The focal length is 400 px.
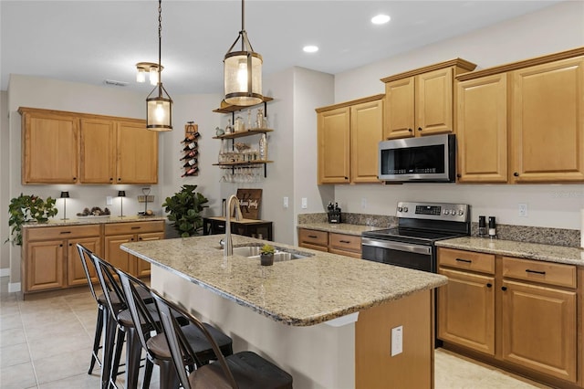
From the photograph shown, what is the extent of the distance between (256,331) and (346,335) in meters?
0.63

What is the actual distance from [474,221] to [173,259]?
8.83 ft

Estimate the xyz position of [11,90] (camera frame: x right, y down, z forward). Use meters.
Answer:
(-3.55, -1.31, 5.02)

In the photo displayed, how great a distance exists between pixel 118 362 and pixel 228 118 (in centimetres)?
409

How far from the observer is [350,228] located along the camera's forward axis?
429 centimetres

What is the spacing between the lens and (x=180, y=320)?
93.8 inches

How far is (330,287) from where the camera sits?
1.74 metres

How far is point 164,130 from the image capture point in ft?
9.45

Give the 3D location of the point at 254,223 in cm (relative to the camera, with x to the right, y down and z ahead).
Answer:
(-47, 36, 492)

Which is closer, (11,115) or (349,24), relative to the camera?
(349,24)

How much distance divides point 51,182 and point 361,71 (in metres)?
4.15

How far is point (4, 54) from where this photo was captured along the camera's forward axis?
4.29 metres

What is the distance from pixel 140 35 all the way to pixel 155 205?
9.86ft

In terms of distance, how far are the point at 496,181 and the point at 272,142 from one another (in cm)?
269

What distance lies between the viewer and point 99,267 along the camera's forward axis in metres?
2.35

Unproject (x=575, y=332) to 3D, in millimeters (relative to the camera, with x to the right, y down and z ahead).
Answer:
(1811, 884, 2531)

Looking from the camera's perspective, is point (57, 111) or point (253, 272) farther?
point (57, 111)

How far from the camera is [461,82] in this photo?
11.1 feet

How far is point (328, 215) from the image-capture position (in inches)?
193

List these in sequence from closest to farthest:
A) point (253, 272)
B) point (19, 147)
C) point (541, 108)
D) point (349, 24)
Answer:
point (253, 272) < point (541, 108) < point (349, 24) < point (19, 147)

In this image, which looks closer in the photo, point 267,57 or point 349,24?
point 349,24

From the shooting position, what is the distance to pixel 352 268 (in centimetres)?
213

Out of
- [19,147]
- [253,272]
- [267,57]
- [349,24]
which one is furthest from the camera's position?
[19,147]
